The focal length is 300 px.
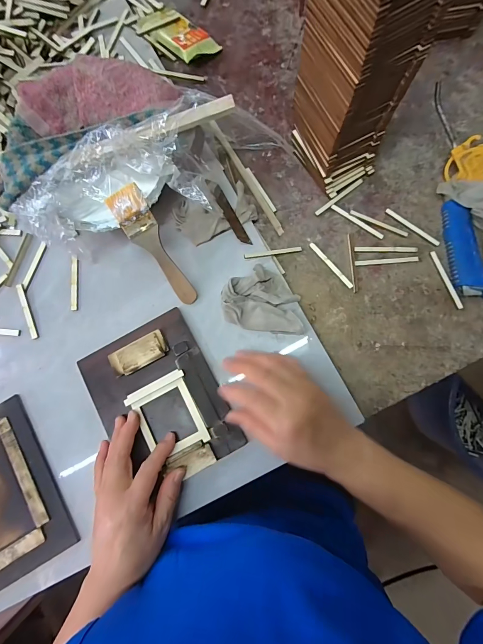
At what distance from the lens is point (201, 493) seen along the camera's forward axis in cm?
35.8

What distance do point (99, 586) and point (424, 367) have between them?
1.385 feet

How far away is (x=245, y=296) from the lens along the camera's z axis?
14.84 inches

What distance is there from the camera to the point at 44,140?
349mm

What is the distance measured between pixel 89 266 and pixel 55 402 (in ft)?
0.604

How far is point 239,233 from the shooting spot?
391 millimetres

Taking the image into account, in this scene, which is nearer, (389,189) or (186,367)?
(186,367)

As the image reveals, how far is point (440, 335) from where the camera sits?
0.369 m

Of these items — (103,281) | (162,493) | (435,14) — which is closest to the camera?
(435,14)

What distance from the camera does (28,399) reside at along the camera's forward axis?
1.271ft

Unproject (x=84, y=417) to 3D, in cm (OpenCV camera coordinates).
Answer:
(-19.6, 11.9, 37.2)

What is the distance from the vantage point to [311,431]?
0.279 metres

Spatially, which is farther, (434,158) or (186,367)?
(434,158)

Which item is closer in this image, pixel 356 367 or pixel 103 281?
pixel 356 367

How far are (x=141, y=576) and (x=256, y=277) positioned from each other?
1.092ft

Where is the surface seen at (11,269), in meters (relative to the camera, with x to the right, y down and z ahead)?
(-0.323, -0.074, 0.419)

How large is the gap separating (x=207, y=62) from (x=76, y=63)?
213 mm

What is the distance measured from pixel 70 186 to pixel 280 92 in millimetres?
329

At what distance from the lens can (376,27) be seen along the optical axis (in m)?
0.217

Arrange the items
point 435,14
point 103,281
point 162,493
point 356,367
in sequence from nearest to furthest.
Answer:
1. point 435,14
2. point 162,493
3. point 356,367
4. point 103,281

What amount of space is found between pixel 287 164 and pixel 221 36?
24.3 cm

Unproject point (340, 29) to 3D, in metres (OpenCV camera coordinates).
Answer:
(0.081, -0.239, 0.244)

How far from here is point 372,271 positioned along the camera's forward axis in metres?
0.390
